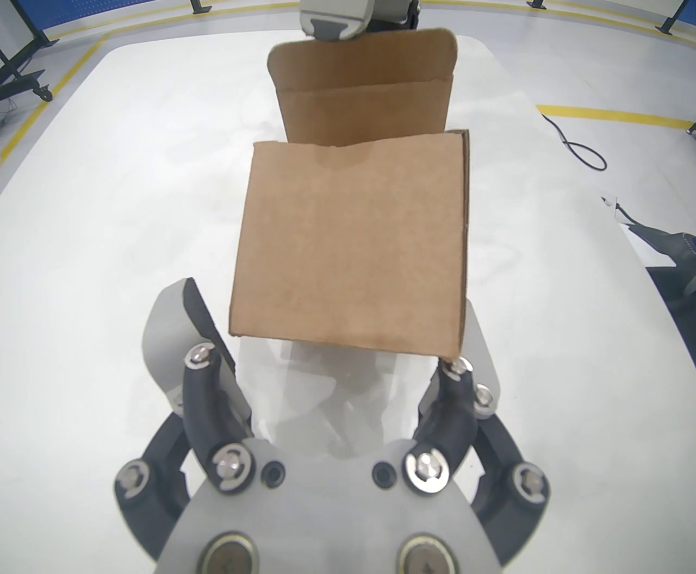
Question: Need depth of the surface at (530, 330) from the camera.
Answer: ~6.7 in

Question: Taking 6 in as the threshold, is the surface at (437, 315) beyond it from the camera?
Answer: No

Question: Depth to the surface at (526, 200), please.
Answer: ~8.9 in

Question: Going by depth from the camera, is the surface at (566, 84) the nearer one relative to the surface at (165, 341)?
Answer: No

Question: Checking: how far is the surface at (366, 243) from my camera right now?
Answer: ~3.8 in

Question: Checking: how far is the surface at (103, 336) from the surface at (530, 330)?
Answer: ~11.3 in

